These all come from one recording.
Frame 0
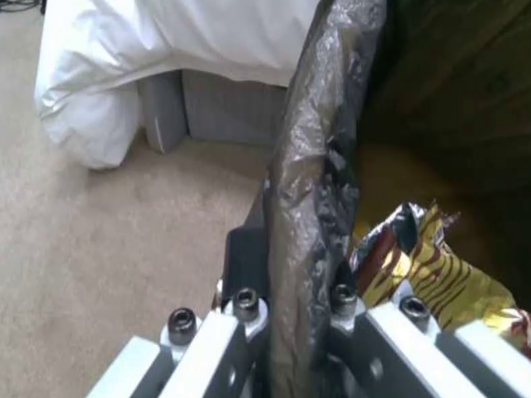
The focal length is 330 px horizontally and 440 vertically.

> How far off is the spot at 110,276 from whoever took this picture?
roughly 639 millimetres
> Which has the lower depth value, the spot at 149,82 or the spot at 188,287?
the spot at 188,287
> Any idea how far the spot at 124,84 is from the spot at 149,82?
roughly 55 millimetres
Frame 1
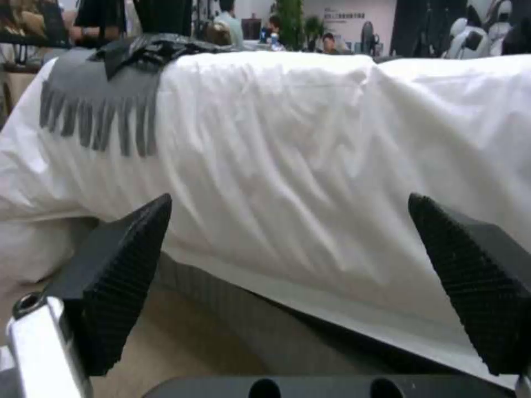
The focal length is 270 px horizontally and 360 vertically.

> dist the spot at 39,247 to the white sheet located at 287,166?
roughly 890 millimetres
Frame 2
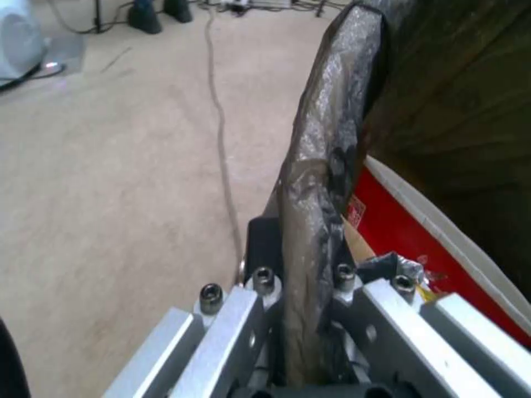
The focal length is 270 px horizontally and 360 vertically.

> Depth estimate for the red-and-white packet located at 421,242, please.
roughly 222 millimetres
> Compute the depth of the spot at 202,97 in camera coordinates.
roughly 1026 millimetres
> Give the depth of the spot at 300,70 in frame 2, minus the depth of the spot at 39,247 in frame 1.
348 millimetres
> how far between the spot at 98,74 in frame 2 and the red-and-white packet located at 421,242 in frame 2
roughly 1264 millimetres
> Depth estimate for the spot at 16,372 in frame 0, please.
roughly 528 millimetres
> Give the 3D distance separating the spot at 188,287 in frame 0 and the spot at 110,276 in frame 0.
roughly 162 millimetres
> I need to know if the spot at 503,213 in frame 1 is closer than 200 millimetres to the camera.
no
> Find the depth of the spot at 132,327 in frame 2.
roughly 544 millimetres
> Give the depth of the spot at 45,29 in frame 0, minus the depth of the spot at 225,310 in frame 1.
-142 millimetres
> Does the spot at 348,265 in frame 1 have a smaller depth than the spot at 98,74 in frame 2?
yes
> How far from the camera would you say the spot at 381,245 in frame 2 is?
roughly 251 millimetres
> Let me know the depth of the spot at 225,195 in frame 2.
roughly 767 millimetres
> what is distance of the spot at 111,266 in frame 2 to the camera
roughly 617 millimetres
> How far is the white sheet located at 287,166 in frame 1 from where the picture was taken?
roughly 406 millimetres
